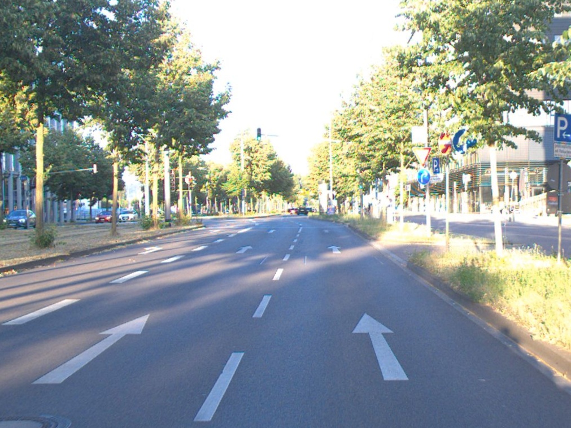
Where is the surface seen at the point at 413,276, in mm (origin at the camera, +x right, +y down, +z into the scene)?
(2707, 1267, 19106)

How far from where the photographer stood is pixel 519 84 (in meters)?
17.6

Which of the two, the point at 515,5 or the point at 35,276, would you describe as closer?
the point at 515,5

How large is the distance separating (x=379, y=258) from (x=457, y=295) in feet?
35.2

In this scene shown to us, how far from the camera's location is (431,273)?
17804mm

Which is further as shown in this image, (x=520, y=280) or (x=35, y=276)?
(x=35, y=276)

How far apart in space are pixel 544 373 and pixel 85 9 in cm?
2059

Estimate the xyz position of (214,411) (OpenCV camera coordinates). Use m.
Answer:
(-0.52, 1.40, 6.90)

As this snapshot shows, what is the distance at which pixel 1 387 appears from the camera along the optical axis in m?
8.01

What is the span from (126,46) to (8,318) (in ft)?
52.2

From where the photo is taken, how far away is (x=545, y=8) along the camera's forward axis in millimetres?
17978

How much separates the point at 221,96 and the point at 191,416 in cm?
4307

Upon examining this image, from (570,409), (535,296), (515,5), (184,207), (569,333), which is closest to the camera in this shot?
(570,409)

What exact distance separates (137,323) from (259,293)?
12.9 feet

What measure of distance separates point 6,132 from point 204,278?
41186mm

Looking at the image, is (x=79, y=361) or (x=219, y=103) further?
(x=219, y=103)

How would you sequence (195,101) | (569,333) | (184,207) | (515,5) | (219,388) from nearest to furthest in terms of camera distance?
(219,388) → (569,333) → (515,5) → (195,101) → (184,207)

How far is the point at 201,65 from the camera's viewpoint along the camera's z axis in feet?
154

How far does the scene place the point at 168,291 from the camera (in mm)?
16345

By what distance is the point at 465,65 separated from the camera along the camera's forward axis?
17765 millimetres

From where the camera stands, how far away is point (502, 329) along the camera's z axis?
1098 centimetres

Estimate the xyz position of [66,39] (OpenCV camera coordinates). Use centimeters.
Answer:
(-657, -501, 2821)

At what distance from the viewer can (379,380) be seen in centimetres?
787
